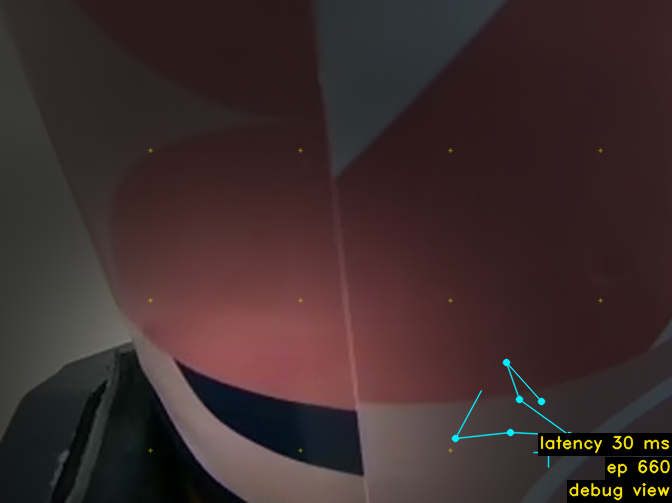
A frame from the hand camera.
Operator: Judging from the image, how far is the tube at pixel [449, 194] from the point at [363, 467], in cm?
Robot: 2.3 cm
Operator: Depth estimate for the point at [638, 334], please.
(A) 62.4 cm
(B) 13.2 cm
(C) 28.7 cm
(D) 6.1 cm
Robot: (D)
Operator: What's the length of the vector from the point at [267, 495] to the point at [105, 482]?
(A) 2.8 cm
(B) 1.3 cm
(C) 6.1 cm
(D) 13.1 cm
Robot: (B)
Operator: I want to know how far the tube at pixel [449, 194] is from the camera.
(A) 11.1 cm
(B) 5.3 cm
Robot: (B)
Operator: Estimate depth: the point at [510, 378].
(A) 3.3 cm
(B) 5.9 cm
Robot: (B)
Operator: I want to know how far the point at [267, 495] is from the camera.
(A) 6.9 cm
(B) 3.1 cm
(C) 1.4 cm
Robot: (A)
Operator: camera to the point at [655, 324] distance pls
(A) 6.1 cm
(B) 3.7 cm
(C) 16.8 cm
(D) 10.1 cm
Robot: (A)
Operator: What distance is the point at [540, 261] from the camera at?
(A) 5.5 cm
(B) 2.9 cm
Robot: (A)
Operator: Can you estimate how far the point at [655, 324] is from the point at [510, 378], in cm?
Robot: 1.2 cm
